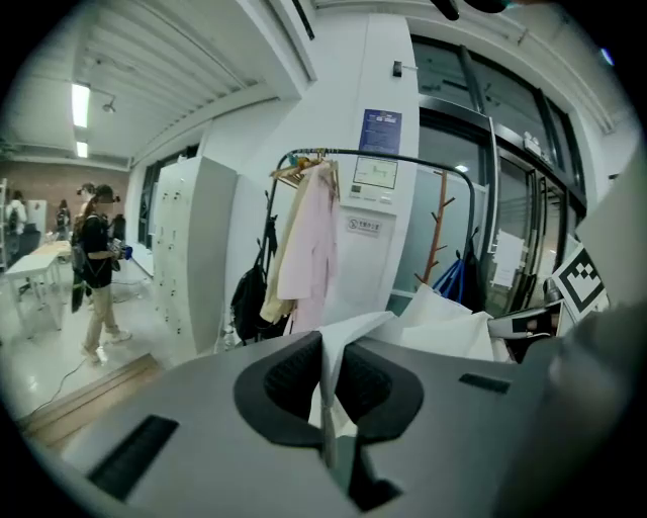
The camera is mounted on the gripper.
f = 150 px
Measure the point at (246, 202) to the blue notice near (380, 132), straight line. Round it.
Approx. 130 cm
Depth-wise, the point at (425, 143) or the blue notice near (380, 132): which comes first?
The blue notice near (380, 132)
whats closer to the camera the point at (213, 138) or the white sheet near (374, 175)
The white sheet near (374, 175)
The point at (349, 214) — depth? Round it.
Approx. 113 cm
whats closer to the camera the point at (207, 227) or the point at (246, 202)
The point at (207, 227)
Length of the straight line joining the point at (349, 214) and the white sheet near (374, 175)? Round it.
Approx. 35 cm
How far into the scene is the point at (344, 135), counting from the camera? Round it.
Approx. 102 cm
